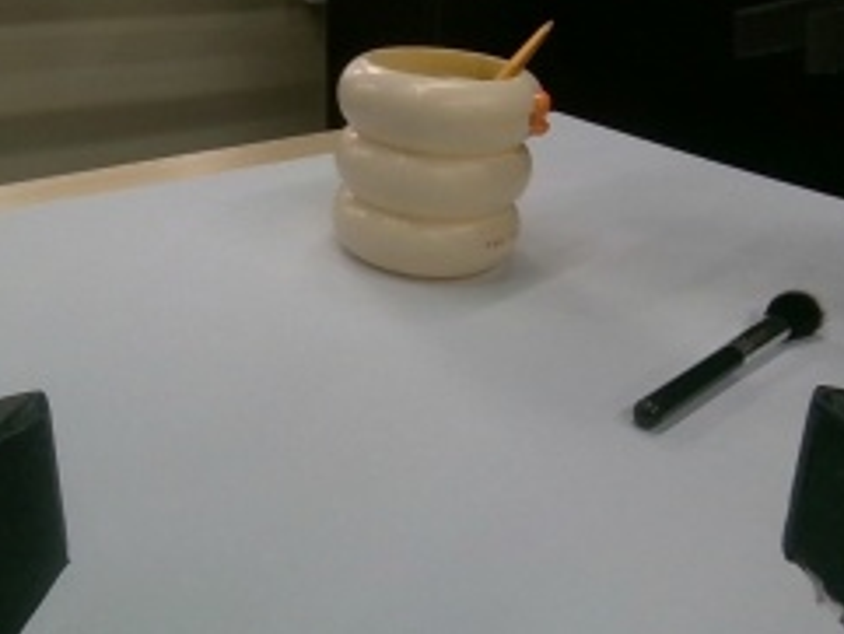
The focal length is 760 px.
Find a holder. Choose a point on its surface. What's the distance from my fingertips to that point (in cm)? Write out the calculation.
Where the fingertips would meet: pixel (411, 419), depth ≈ 11.4 cm
Holder: pixel (436, 159), depth ≈ 36.1 cm
Forward = object depth - fingertip depth = 36.1 - 11.4 = 24.7 cm
Right of the fingertips ≈ 3.3 cm
Down from the fingertips ≈ -10.7 cm
Distance = √(forward² + right² + down²) = √(24.7² + 3.3² + (-10.7)²) = 27.1 cm
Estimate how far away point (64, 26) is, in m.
1.45
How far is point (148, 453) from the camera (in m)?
0.27
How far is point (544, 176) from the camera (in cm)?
55.2
